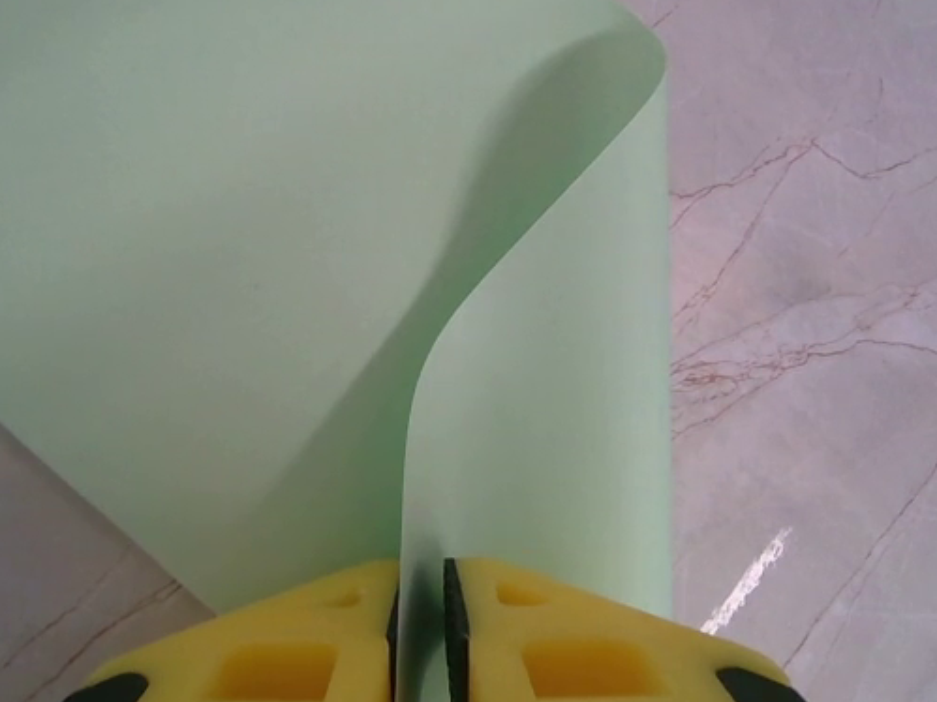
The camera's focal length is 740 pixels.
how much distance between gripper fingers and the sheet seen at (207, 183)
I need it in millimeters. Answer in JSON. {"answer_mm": 57}
